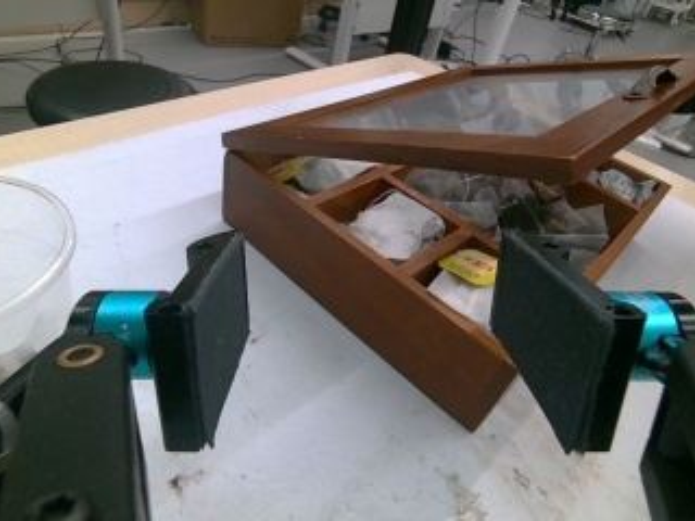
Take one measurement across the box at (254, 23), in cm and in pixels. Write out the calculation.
Physical size: about 55.5 cm
Edges: (192, 23), (300, 23)
Size in pixels = 300 - 192 = 108 px
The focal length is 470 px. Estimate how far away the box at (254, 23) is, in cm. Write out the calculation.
Depth = focal length * physical size / size in pixels = 470 * 55.5 / 108 = 241.5 cm
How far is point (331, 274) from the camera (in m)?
0.246
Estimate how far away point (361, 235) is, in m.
0.237
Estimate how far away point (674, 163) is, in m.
2.328
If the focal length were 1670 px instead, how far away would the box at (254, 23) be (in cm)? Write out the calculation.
Depth = focal length * physical size / size in pixels = 1670 * 55.5 / 108 = 858.2 cm
